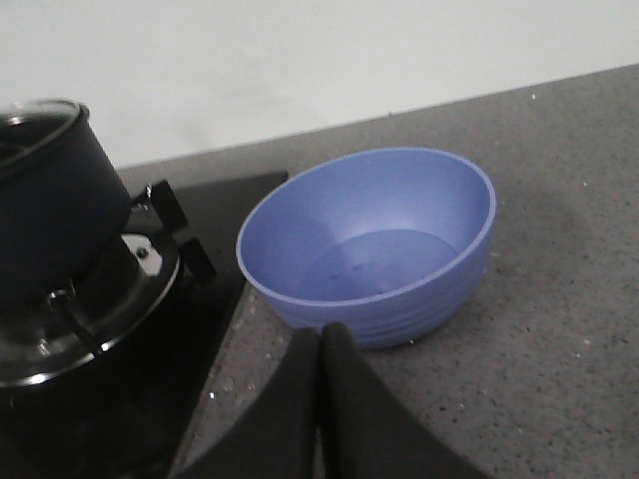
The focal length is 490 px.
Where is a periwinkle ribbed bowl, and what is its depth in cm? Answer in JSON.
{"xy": [371, 243], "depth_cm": 35.1}
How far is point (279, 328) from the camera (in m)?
0.328
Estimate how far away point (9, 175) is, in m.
0.279
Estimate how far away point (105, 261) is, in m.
0.368
